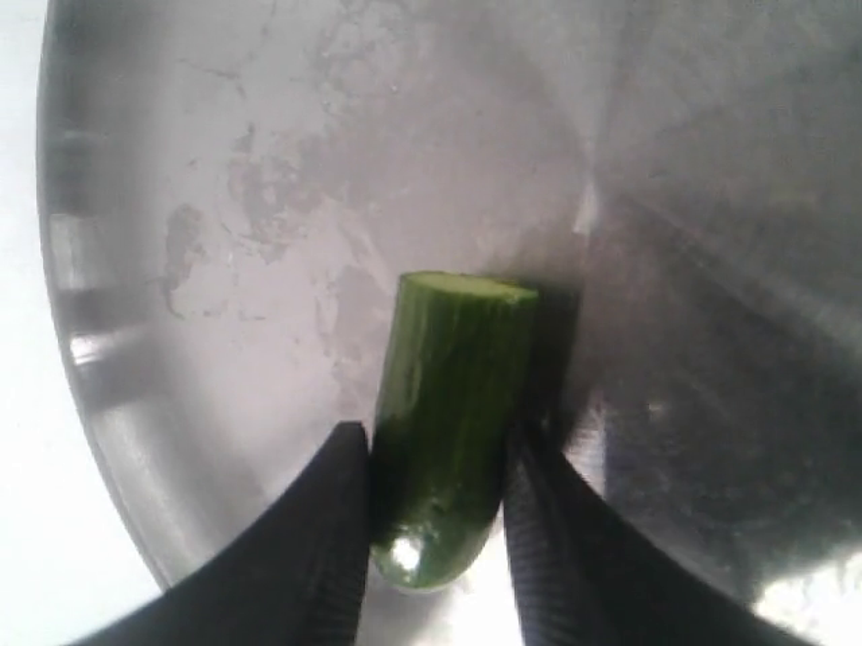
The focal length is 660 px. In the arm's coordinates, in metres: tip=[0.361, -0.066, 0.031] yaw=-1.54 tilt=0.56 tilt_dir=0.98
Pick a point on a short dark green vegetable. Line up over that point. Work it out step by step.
Short dark green vegetable: at (451, 424)
Going straight down, the gripper lands at: (438, 469)
Error right in the picture: about 0.007 m
Error up in the picture: about 0.011 m
Picture right, in the arm's axes = (cos(yaw), sin(yaw)) = (cos(-1.54), sin(-1.54)) = (0.031, -1.000)
Picture up, in the arm's axes = (-sin(yaw), cos(yaw)) = (1.000, 0.031)
Move = error right * picture right + error up * picture up = 0.007 * (0.031, -1.000) + 0.011 * (1.000, 0.031) = (0.011, -0.007) m
Goal = tip + move = (0.361, -0.066) + (0.011, -0.007) = (0.372, -0.073) m
Distance to move = sqrt(0.011^2 + (-0.007)^2) = 0.013 m
Already lined up (within 0.02 m)? 0.013 < 0.02, so yes
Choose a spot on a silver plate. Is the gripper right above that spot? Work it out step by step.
Silver plate: at (244, 202)
Going straight down, the gripper lands at: (438, 469)
Error right in the picture: about -0.055 m
Error up in the picture: about 0.052 m
Picture right, in the arm's axes = (cos(yaw), sin(yaw)) = (cos(-1.54), sin(-1.54)) = (0.031, -1.000)
Picture up, in the arm's axes = (-sin(yaw), cos(yaw)) = (1.000, 0.031)
Move = error right * picture right + error up * picture up = -0.055 * (0.031, -1.000) + 0.052 * (1.000, 0.031) = (0.050, 0.057) m
Goal = tip + move = (0.361, -0.066) + (0.050, 0.057) = (0.411, -0.009) m
Distance to move = sqrt(0.050^2 + 0.057^2) = 0.076 m
Lined up (within 0.02 m)? 0.076 >= 0.02, so no
